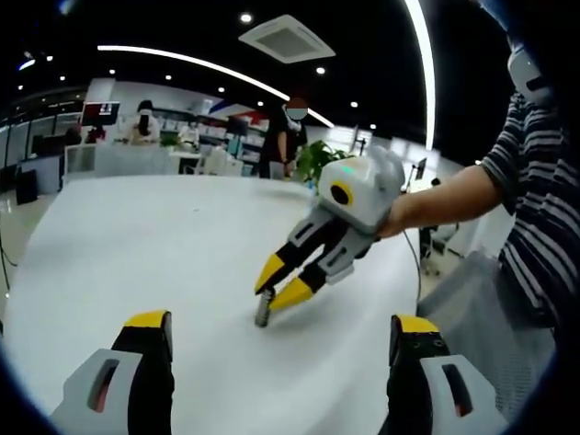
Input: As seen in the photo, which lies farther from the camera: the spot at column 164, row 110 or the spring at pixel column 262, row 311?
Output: The spot at column 164, row 110
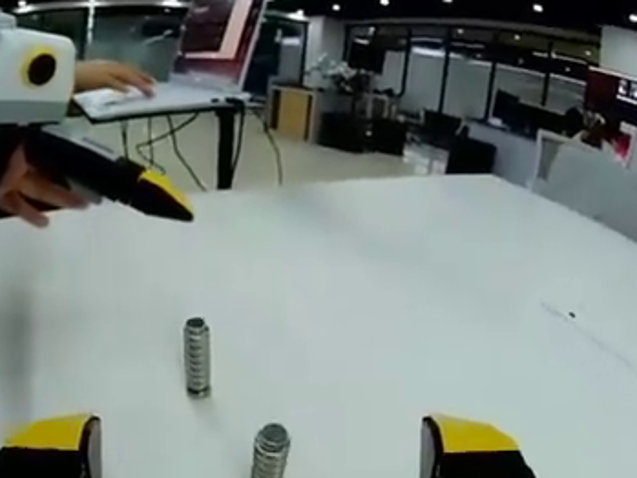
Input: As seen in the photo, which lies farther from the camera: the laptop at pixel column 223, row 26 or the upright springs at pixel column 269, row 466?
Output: The laptop
